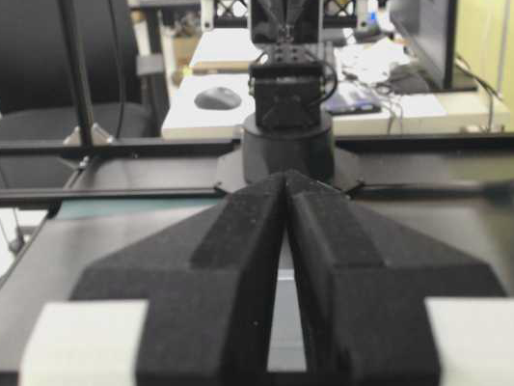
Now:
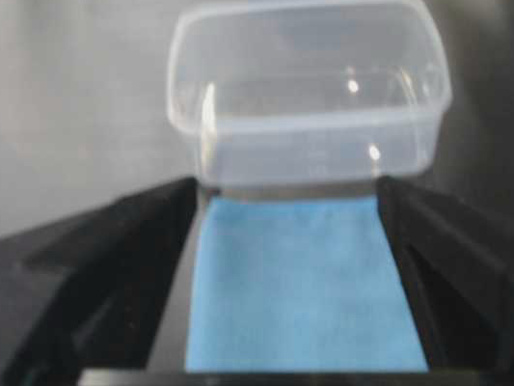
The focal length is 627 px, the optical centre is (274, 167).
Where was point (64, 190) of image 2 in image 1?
out of view
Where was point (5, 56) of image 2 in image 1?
[42, 299]
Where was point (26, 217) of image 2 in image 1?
out of view
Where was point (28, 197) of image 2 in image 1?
out of view
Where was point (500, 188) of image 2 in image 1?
out of view
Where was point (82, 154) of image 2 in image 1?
out of view
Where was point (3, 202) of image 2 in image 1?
out of view
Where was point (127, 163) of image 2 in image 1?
out of view
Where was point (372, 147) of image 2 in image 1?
out of view
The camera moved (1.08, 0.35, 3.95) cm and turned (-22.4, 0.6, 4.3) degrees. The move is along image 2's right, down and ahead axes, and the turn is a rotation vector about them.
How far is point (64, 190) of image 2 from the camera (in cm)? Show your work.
Match in image 1: out of view, so can't triangulate
Depth by eye ≈ 40.3 cm
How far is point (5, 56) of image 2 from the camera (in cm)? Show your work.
Match in image 1: (42, 299)
Lens distortion: small
Without the rotation = (42, 299) rotated by (22.4, -0.6, -4.3) degrees = (38, 68)
Parallax in x = 38 − 5 = 33 px
Pixels from centre = 38 − 274 = -236 px
Depth = (focal length × move right − pixels from centre × move ahead) ÷ parallax = (627 × 1.08 − (-236) × 3.95) ÷ 33 = (677.16 − (-932.2)) ÷ 33 = 1609.36 ÷ 33 = 48.8 cm
